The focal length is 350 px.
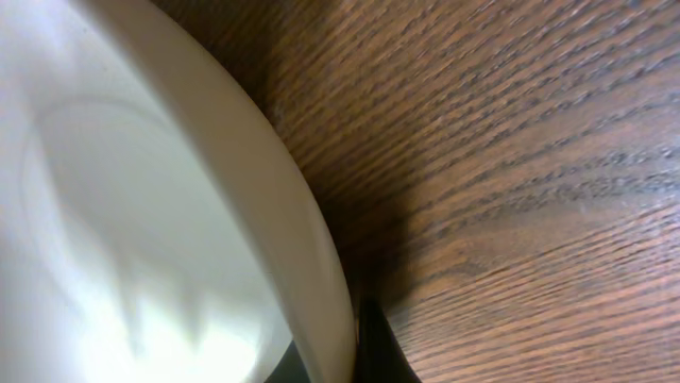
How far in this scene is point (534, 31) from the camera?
64mm

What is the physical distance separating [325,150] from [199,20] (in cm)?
4.6

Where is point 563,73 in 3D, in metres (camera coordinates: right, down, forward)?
(0.043, -0.022, 0.065)

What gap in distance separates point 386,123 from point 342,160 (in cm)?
1.4

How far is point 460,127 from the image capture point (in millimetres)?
74

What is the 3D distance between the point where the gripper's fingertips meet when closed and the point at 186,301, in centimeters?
5.4

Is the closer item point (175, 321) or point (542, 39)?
point (542, 39)

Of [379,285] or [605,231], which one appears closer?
[605,231]

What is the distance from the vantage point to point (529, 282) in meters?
0.080

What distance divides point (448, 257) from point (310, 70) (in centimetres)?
5.6

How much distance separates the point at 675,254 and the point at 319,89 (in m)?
0.082

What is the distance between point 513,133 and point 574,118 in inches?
0.43

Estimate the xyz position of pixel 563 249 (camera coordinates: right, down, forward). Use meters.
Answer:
(0.050, 0.013, 0.075)

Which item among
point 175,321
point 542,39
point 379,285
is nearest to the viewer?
point 542,39

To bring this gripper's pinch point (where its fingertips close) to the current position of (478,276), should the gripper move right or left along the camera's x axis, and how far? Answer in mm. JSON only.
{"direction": "right", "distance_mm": 35}

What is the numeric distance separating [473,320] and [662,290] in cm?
3.9

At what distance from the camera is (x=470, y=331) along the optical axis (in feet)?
0.294

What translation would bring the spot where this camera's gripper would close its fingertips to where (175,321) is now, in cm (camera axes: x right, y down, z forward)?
(-5.6, 1.1, 2.5)

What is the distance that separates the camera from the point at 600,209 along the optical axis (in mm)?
70

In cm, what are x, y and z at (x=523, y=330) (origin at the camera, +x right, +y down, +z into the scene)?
(4.6, 3.5, 8.5)

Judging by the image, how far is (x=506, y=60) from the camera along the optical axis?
67 millimetres

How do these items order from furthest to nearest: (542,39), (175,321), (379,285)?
1. (175,321)
2. (379,285)
3. (542,39)

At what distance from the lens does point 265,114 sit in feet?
0.292

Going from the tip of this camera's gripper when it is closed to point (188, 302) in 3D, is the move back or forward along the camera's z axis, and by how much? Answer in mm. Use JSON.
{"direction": "forward", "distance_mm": 19}

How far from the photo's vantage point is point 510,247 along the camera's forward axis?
3.11 inches

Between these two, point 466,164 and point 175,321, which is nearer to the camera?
point 466,164

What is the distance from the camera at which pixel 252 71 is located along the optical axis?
0.283 ft
